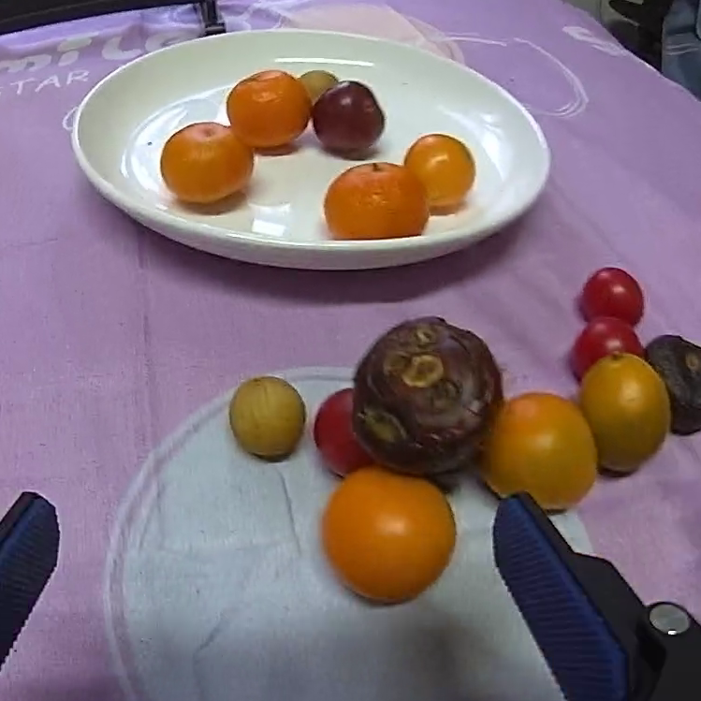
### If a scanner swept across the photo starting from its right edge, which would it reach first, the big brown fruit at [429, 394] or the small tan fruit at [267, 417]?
the big brown fruit

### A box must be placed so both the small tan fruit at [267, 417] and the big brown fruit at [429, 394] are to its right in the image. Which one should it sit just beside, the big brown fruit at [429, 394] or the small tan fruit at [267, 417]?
the small tan fruit

